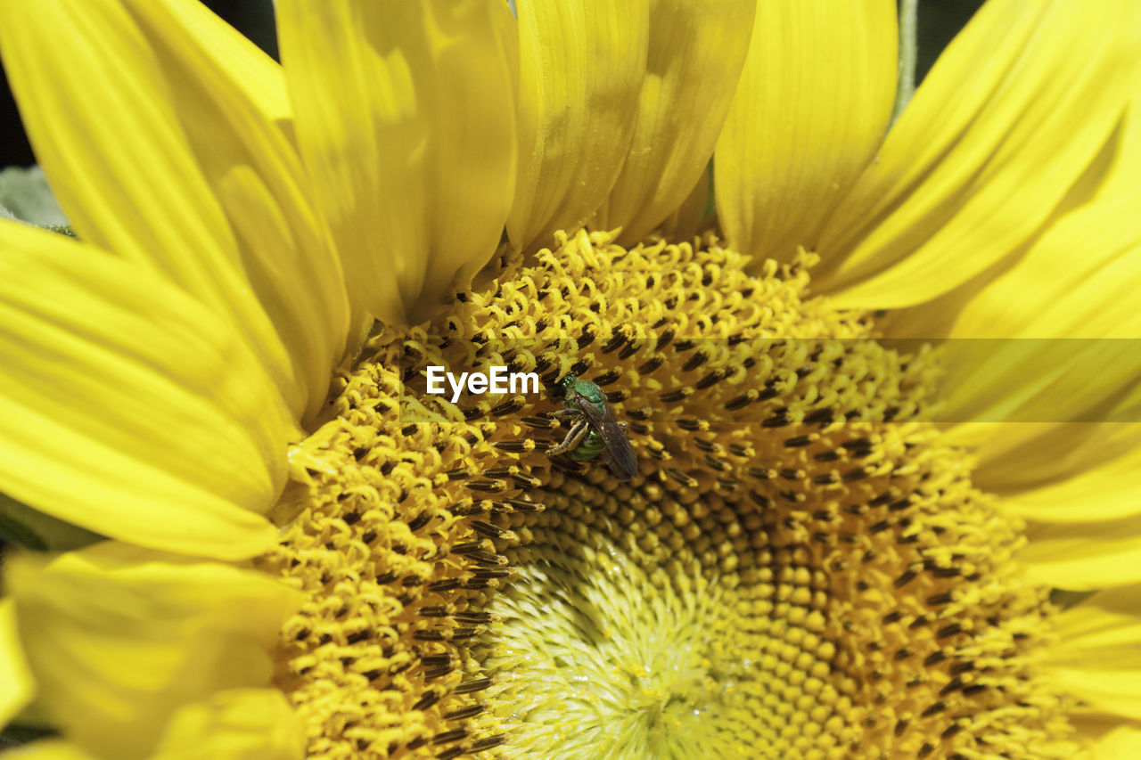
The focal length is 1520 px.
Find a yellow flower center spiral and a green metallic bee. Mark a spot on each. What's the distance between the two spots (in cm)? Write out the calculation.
Yellow flower center spiral: pixel (662, 564), depth ≈ 18.2 cm
Green metallic bee: pixel (594, 429), depth ≈ 16.2 cm
Difference across the image ≈ 1.9 cm
Depth difference = 18.2 − 16.2 = 2.0 cm
Straight-line distance = √(difference across the image² + depth difference²) = √(1.9² + 2.0²) = 2.8 cm
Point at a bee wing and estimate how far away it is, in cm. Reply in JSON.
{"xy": [611, 438], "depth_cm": 16.3}
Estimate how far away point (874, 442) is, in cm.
17.9
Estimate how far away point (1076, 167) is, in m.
0.174
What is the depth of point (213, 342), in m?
0.131
